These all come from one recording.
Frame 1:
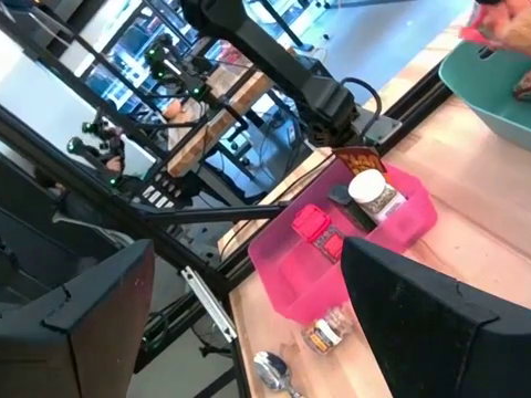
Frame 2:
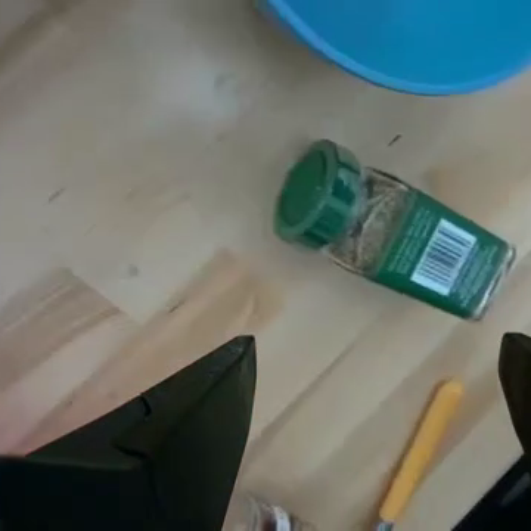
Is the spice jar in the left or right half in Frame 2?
right
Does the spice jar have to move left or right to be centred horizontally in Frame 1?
left
